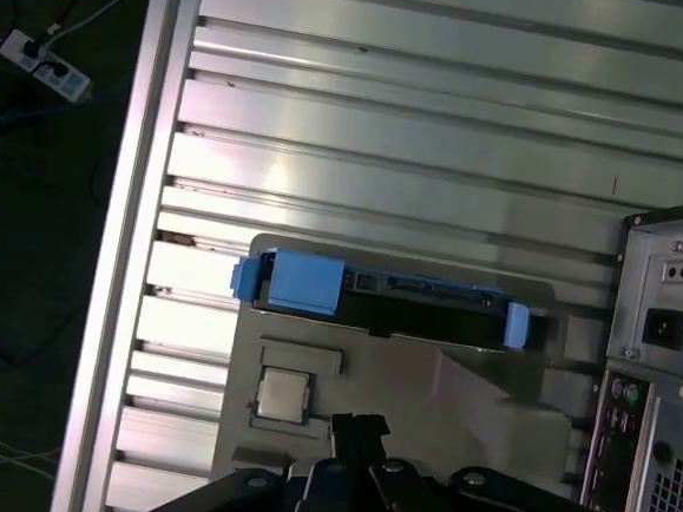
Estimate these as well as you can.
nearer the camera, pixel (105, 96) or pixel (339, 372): pixel (339, 372)
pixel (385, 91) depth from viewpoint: 34.4cm
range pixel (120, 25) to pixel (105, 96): 18.9cm
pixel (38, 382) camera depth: 112.7cm
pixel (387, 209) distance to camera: 34.0cm
